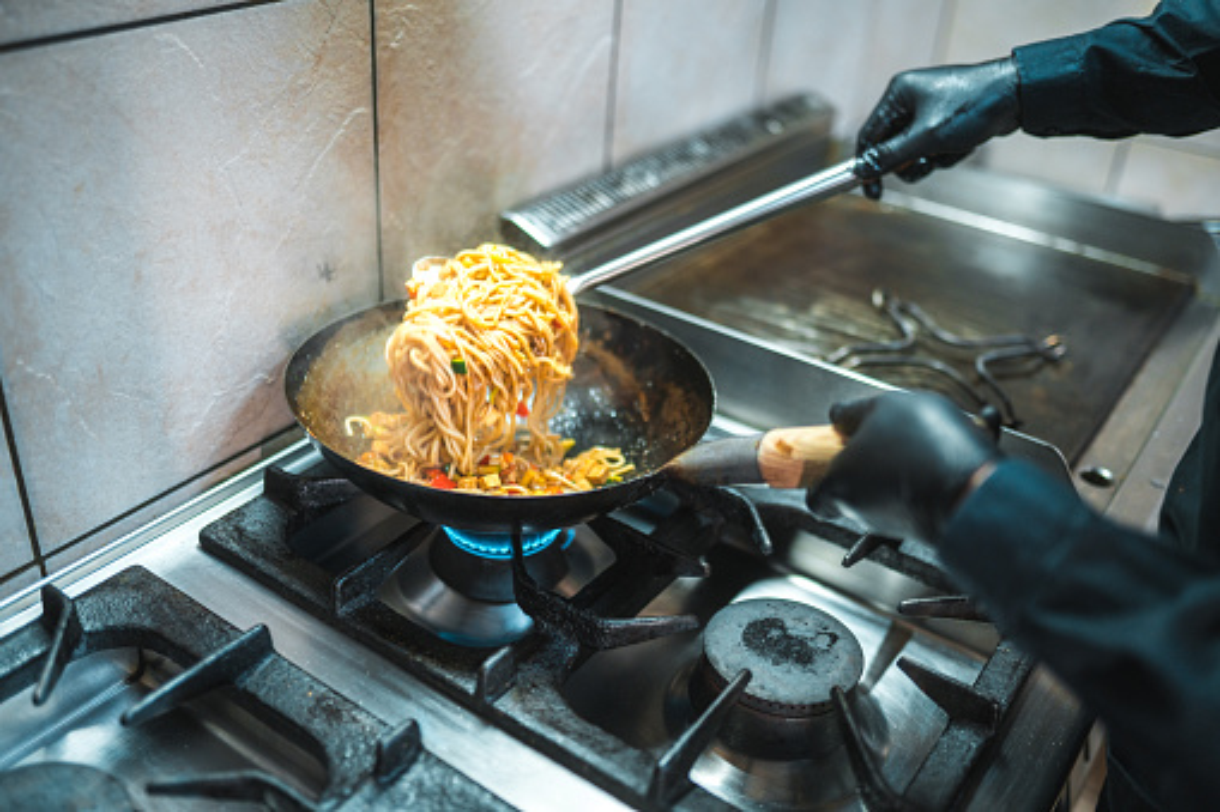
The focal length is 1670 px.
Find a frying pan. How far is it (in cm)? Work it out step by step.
Pixel: (593, 410)
Edges: (310, 434), (832, 429)
Size in the image = √((832 − 310)² + (434 − 429)²) = 522 px
Actual size ≈ 39.7 cm
Depth = focal length × actual size / size in the image = 1670 × 39.7 / 522 = 127.0 cm
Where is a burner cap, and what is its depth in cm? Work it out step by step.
Pixel: (782, 655)
Edges: (703, 633), (861, 674)
Size in the image = √((861 − 703)² + (674 − 633)²) = 163 px
Actual size ≈ 11.1 cm
Depth = focal length × actual size / size in the image = 1670 × 11.1 / 163 = 113.7 cm
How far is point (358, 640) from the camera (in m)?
1.12
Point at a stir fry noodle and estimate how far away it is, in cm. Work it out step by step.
Pixel: (482, 379)
Edges: (478, 247), (490, 492)
Size in the image = √((490 − 478)² + (492 − 247)²) = 245 px
Actual size ≈ 18.1 cm
Depth = focal length × actual size / size in the image = 1670 × 18.1 / 245 = 123.4 cm
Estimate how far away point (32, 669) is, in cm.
106.5
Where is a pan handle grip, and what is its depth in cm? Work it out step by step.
Pixel: (763, 458)
Edges: (665, 468), (842, 449)
Size in the image = √((842 − 665)² + (468 − 449)²) = 178 px
Actual size ≈ 11.7 cm
Depth = focal length × actual size / size in the image = 1670 × 11.7 / 178 = 109.8 cm
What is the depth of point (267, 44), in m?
1.15
